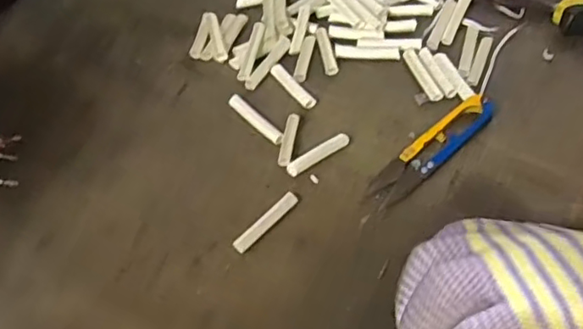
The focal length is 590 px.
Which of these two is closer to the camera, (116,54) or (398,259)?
(398,259)

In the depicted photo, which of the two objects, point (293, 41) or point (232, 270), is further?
point (293, 41)

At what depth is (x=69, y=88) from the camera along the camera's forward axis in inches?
15.78

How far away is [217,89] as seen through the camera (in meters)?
0.39

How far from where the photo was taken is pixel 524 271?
201 millimetres

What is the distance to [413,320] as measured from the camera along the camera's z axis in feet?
0.70

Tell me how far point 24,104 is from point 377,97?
232mm

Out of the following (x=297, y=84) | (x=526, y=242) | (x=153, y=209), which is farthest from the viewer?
(x=297, y=84)

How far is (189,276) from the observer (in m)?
0.32

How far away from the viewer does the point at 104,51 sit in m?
0.42

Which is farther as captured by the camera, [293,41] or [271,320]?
[293,41]

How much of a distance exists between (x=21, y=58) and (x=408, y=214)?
0.29m

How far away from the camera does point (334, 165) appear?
1.146ft

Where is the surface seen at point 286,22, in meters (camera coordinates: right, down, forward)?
(-0.003, -0.097, 0.405)

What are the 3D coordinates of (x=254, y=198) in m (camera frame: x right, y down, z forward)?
(-0.021, 0.020, 0.341)

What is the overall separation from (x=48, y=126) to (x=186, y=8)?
0.435 ft

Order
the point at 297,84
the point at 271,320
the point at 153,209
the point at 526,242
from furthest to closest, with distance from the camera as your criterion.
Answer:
the point at 297,84 → the point at 153,209 → the point at 271,320 → the point at 526,242

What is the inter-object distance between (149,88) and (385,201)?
0.18 m

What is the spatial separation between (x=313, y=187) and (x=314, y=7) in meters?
0.15

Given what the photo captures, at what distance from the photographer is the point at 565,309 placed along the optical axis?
7.33 inches

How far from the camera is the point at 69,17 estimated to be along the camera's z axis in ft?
1.44

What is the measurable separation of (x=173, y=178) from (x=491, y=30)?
0.758 ft

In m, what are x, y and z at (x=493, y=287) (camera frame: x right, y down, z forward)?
(0.069, 0.042, 0.201)
